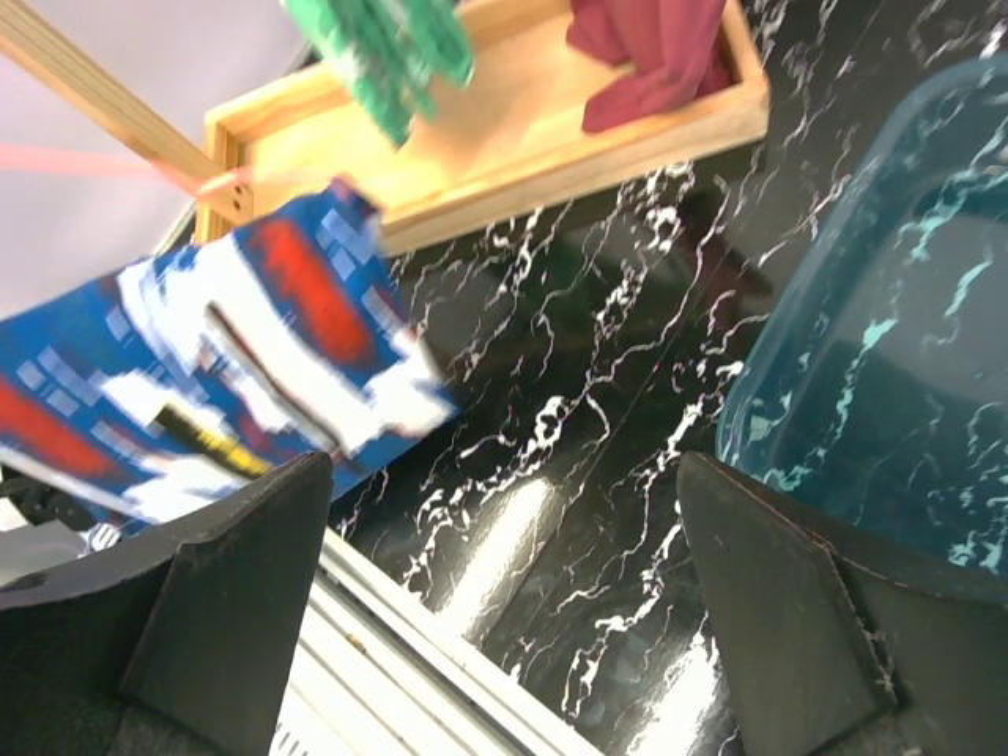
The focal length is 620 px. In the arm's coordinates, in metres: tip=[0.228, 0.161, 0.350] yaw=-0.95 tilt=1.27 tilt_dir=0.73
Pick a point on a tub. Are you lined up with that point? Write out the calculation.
Tub: pixel (882, 347)
Going straight down, the gripper lands at: (661, 575)
Error right in the image ≈ 0.173 m
Error up in the image ≈ 0.151 m
Image right, in the arm's axes = (cos(yaw), sin(yaw)) = (cos(-0.95), sin(-0.95)) = (0.582, -0.813)
Image up, in the arm's axes = (-sin(yaw), cos(yaw)) = (0.813, 0.582)
Move = error right × image right + error up × image up = 0.173 × (0.582, -0.813) + 0.151 × (0.813, 0.582) = (0.223, -0.053) m
Target = tip + move = (0.228, 0.161) + (0.223, -0.053) = (0.451, 0.108) m
Length of the move = √(0.223² + (-0.053)²) = 0.229 m
Lined up (within 0.02 m)? 0.229 ≥ 0.02, so no
